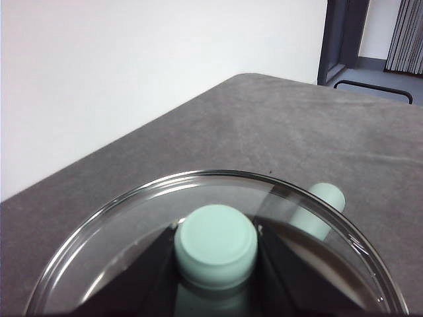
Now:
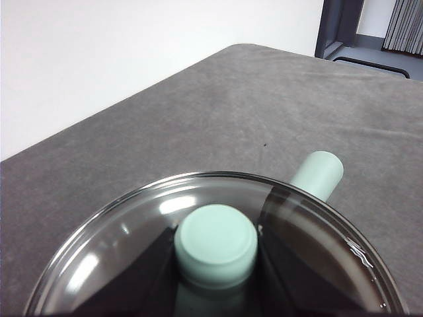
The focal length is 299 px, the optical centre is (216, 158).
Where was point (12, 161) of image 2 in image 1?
[29, 192]
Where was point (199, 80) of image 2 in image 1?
[206, 110]
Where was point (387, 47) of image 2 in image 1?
[390, 68]
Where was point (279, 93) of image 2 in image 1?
[283, 120]
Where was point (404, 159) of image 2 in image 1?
[407, 184]
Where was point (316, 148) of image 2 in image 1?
[321, 174]
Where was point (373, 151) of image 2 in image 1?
[376, 177]
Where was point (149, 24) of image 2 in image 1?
[158, 59]
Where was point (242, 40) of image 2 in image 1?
[246, 69]
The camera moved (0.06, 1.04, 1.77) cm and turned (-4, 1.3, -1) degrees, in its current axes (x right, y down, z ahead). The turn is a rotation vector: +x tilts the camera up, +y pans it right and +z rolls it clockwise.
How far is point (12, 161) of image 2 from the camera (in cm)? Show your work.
In image 1: (29, 192)
Lens distortion: small
Without the rotation = (29, 192) rotated by (4, -1.3, 1) degrees = (20, 168)
Shift in x = 20 - 12 = 8 px, too small to triangulate
Depth by eye: about 43.0 cm
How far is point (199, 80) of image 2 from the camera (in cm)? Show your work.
In image 1: (206, 110)
Lens distortion: small
Without the rotation = (206, 110) rotated by (4, -1.3, 1) degrees = (200, 88)
Shift in y = 88 - 80 = 8 px, too small to triangulate
Depth by eye: about 62.8 cm
